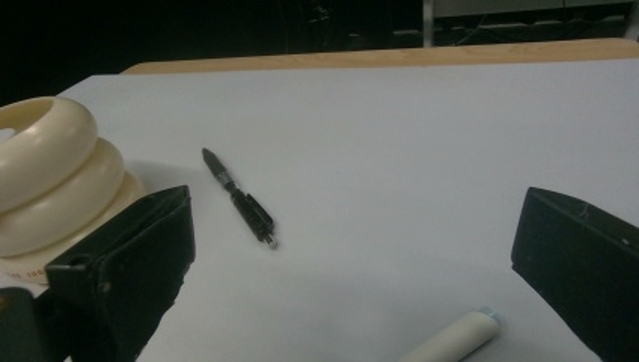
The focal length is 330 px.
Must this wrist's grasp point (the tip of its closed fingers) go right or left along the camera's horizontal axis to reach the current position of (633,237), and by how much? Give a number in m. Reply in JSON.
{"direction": "right", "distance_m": 0.054}

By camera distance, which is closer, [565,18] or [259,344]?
[259,344]

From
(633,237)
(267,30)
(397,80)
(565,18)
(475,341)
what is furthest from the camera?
(565,18)

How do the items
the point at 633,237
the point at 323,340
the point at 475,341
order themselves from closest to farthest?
the point at 633,237
the point at 475,341
the point at 323,340

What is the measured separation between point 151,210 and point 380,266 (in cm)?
14.1

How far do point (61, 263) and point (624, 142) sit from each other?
11.56 inches

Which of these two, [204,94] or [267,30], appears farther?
[267,30]

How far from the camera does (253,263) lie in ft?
0.672

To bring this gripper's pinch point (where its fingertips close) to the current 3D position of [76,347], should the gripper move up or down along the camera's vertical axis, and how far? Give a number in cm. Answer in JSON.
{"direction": "down", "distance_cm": 2.3}

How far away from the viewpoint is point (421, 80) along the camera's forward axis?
0.332 m

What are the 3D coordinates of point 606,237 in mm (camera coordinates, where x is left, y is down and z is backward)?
(-58, 12, -66)

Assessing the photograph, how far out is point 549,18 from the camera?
63.71 inches

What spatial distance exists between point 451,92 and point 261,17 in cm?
135.4

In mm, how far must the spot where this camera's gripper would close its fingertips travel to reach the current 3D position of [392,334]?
84

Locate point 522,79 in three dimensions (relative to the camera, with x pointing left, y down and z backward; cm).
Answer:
(-18.5, -9.2, -29.6)

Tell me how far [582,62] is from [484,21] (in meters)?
1.727

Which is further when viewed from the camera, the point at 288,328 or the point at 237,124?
the point at 237,124

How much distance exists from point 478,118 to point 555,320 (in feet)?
0.548

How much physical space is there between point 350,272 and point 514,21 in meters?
2.009

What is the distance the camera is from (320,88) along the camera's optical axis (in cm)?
36.6

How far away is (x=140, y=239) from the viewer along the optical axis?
0.064 m

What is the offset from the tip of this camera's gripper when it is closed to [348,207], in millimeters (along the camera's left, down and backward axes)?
(-12, 12, -111)

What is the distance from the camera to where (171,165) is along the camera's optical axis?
31.2 centimetres

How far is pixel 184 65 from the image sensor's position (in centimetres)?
59.7

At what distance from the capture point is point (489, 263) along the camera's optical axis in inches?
6.77

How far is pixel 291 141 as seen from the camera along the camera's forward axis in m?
0.299

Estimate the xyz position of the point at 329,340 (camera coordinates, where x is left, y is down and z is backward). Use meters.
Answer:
(-0.005, 0.078, -0.160)
